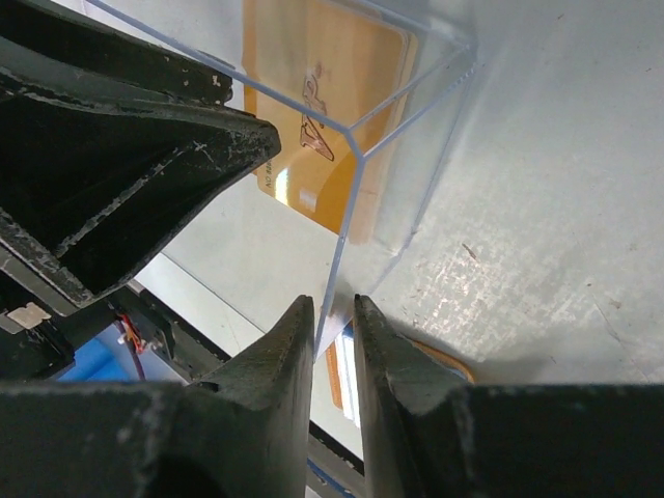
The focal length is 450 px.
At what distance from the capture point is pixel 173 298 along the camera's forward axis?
0.387 m

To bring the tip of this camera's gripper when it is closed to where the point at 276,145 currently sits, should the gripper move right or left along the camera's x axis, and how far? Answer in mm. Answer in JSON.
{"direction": "left", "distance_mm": 20}

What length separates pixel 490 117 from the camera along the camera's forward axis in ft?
0.429

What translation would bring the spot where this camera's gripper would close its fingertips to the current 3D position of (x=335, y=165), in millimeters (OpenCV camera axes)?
(1, -50, 21)

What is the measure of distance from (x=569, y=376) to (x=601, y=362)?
0.051ft

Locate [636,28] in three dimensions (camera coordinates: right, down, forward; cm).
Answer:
(6.9, -5.0, 9.9)

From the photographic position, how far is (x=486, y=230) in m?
0.155

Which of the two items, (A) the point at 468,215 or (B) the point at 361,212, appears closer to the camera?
(A) the point at 468,215

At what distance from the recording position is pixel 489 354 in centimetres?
18.9

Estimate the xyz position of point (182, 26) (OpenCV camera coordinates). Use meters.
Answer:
(-0.063, -0.093, 0.187)

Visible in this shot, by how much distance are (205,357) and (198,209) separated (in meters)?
0.302

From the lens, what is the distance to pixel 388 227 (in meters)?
0.182

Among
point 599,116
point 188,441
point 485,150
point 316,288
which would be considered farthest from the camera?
point 316,288

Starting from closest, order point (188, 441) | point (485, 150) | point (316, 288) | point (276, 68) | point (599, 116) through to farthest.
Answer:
1. point (188, 441)
2. point (599, 116)
3. point (485, 150)
4. point (276, 68)
5. point (316, 288)

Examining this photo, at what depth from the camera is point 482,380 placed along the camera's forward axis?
7.94 inches

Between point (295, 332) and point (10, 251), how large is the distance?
0.230 ft

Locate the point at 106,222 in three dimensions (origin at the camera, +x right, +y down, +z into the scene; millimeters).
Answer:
(-66, -8, 131)

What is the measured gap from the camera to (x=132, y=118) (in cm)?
11.6

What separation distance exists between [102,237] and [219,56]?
0.094m

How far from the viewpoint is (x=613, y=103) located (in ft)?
0.360

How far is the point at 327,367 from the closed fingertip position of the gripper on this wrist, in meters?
0.147

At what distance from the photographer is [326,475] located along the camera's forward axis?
39.9cm

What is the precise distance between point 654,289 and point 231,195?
0.621 ft

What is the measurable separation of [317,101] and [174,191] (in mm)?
60

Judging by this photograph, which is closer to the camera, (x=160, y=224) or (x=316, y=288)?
(x=160, y=224)

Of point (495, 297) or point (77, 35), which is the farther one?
point (495, 297)

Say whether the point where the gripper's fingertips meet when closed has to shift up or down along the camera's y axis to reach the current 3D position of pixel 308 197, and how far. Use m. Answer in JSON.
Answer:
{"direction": "up", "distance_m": 0.040}
